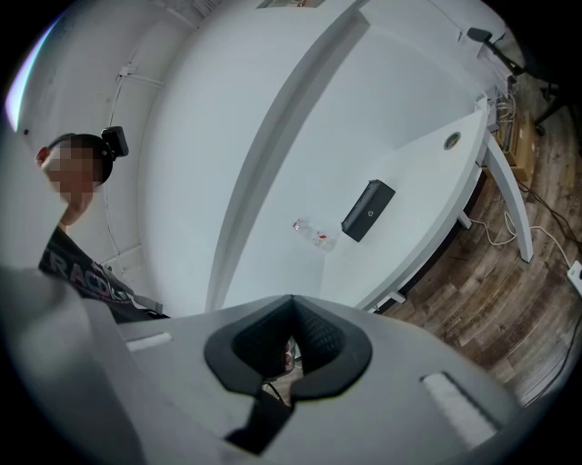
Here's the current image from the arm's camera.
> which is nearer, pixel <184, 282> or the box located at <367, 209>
box located at <367, 209>
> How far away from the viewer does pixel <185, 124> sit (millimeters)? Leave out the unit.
719
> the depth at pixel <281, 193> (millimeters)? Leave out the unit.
868
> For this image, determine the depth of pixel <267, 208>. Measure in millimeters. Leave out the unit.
921
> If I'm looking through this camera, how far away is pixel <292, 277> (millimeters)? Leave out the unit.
1031
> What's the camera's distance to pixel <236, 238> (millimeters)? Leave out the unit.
1064
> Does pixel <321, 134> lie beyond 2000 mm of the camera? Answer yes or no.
no
